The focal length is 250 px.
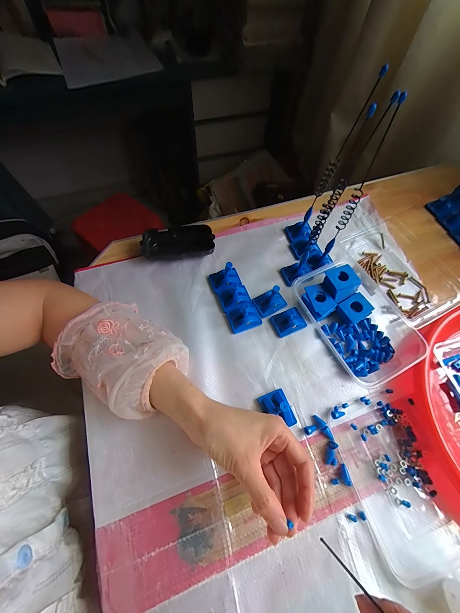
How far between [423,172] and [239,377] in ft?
1.876

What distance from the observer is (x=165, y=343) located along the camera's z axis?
27.9cm

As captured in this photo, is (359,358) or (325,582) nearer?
(325,582)

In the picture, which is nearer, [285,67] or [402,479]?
[402,479]

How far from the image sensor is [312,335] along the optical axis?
361 millimetres

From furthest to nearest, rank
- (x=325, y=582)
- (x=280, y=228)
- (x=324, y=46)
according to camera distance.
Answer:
(x=324, y=46) > (x=280, y=228) > (x=325, y=582)

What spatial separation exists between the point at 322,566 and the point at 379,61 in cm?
98.0

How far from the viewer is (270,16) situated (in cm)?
77.6

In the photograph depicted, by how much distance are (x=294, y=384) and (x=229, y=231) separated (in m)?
0.272

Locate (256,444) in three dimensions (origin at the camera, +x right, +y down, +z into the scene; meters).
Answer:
(0.026, 0.133, 0.240)

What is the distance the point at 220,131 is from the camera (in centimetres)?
99.2

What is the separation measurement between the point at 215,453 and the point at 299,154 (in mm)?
1273

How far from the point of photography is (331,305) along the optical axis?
35.8 centimetres

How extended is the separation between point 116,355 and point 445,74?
0.897 meters

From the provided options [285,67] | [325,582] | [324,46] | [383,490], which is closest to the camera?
[325,582]

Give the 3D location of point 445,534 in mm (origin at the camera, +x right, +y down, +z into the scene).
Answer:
(225, 237, 262)

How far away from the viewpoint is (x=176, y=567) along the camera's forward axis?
0.245 m

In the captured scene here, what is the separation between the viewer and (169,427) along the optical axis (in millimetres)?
297

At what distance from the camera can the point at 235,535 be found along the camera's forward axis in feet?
0.847

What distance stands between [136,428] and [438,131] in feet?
3.087

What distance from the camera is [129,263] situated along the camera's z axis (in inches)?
15.84

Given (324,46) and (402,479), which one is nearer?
(402,479)

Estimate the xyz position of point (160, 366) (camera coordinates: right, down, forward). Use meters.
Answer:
(-0.075, 0.065, 0.272)
